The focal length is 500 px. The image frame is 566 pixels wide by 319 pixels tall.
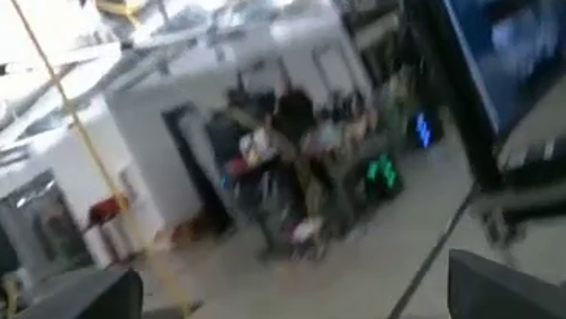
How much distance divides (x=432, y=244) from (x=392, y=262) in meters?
0.318

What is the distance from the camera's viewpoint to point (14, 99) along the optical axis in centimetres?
485.1

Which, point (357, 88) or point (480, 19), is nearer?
point (480, 19)

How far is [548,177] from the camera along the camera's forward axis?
920 mm

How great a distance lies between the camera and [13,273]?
7.751 feet

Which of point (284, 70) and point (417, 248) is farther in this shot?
point (284, 70)

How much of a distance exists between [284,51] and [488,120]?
4.854 m

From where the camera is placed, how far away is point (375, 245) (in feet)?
13.265

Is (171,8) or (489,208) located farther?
(171,8)

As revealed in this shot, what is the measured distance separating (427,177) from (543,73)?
4.301 meters

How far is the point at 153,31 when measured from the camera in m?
5.573

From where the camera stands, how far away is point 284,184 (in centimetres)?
487.7

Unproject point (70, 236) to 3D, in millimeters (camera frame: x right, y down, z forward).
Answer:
(-2232, 807, 5025)

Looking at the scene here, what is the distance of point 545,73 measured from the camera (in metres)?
1.122

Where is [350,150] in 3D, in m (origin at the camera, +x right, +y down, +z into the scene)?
(0.712, -0.093, 5.441)

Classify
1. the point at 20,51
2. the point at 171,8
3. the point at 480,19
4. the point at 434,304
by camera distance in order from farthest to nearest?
the point at 171,8, the point at 20,51, the point at 434,304, the point at 480,19

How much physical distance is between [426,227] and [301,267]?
1.072 m

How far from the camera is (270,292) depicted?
3.956m

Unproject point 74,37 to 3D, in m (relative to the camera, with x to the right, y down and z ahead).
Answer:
(-2.146, -1.252, 5.024)

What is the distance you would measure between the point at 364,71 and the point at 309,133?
3.590ft

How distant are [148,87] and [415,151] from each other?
125.21 inches

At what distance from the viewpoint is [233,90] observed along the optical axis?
5653 mm

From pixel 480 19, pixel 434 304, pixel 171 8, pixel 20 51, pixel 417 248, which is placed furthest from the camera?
pixel 171 8
